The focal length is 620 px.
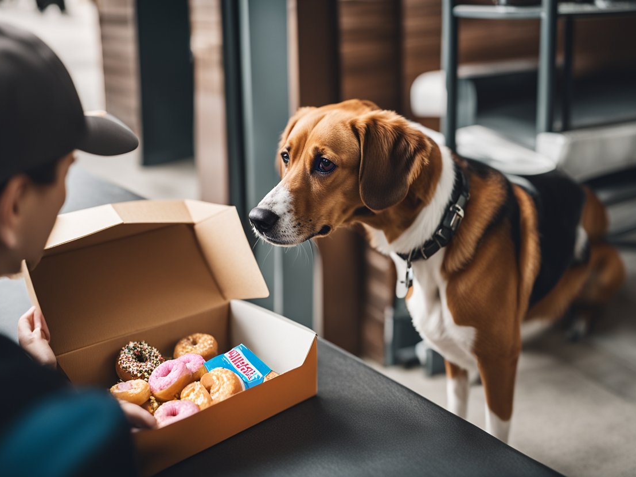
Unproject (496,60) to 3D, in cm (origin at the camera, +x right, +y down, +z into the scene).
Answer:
(83, -83, 291)

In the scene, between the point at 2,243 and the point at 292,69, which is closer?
the point at 2,243

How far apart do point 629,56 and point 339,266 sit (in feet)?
6.94

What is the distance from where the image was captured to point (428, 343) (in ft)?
5.09

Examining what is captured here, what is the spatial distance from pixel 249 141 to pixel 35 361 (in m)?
1.93

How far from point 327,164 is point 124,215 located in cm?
43

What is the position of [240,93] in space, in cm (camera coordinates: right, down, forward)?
(-31, -57, 245)

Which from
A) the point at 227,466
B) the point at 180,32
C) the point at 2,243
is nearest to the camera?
the point at 2,243

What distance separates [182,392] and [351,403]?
0.25 metres

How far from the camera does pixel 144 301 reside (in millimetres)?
1039

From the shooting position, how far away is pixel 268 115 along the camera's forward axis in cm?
239

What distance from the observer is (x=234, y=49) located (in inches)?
93.2

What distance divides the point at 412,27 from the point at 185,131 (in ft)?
8.26

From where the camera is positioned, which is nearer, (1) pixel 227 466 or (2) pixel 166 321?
(1) pixel 227 466

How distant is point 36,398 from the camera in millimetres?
498

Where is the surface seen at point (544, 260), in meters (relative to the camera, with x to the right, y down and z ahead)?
(0.57, 0.06, 1.57)

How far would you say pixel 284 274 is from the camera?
2530 millimetres

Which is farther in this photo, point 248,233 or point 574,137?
point 248,233

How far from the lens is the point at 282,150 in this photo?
1351 millimetres

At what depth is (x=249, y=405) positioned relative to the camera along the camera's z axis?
829 millimetres

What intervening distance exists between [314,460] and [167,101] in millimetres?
4041

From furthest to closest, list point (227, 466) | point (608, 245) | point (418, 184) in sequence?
point (608, 245) → point (418, 184) → point (227, 466)

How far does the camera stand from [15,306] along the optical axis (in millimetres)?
1149
